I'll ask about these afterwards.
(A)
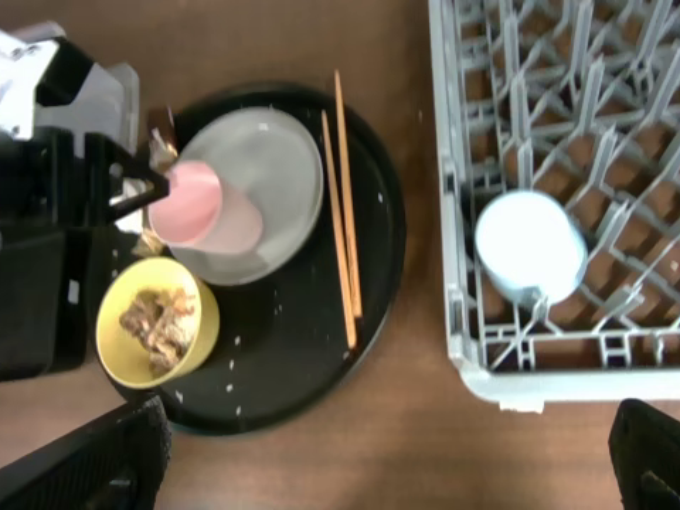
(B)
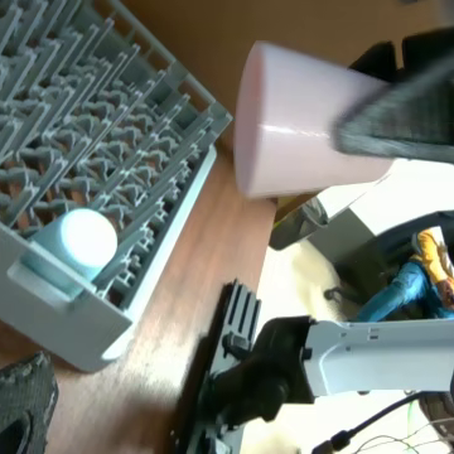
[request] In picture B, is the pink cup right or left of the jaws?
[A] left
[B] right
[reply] [B]
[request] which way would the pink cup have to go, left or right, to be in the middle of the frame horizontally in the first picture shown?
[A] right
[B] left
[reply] [A]
